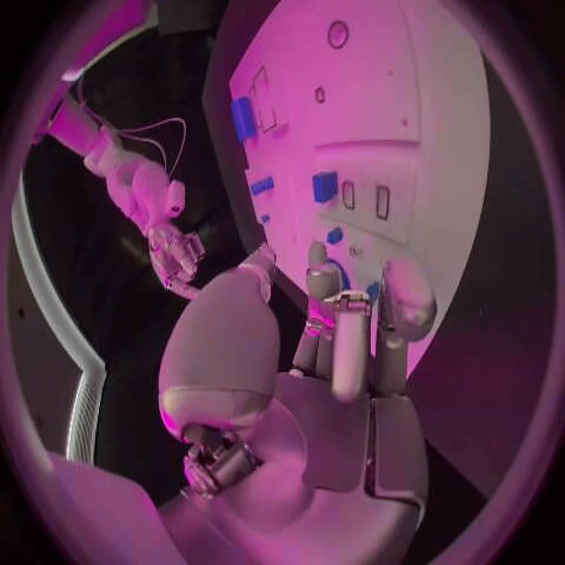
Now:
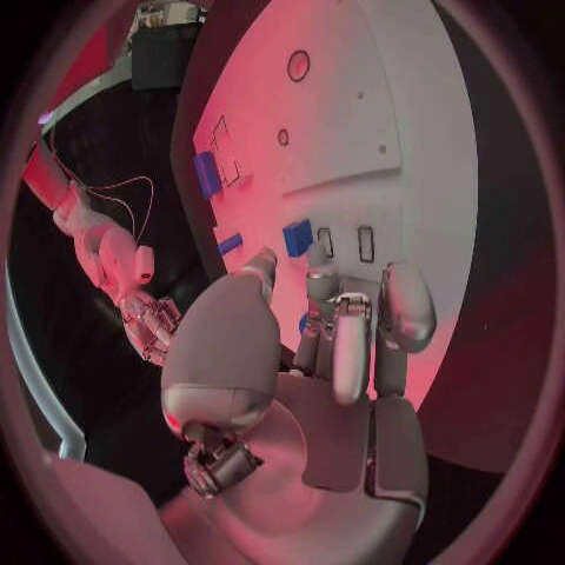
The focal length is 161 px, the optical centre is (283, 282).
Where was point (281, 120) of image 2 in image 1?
[319, 80]
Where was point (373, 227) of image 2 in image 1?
[390, 189]
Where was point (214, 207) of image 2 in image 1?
[248, 151]
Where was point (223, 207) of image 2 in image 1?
[256, 152]
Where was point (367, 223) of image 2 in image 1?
[386, 183]
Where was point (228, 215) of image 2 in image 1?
[262, 160]
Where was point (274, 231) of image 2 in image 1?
[304, 178]
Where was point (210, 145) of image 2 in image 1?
[248, 91]
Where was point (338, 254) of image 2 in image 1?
[358, 208]
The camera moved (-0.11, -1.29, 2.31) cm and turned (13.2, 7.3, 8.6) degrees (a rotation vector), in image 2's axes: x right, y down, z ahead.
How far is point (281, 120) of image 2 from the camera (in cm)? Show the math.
In image 1: (319, 80)
Lens distortion: too large to triangulate
Estimated depth ≈ 11.3 cm
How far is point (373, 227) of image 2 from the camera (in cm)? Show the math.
In image 1: (390, 189)
Lens distortion: too large to triangulate
Estimated depth ≈ 10.2 cm
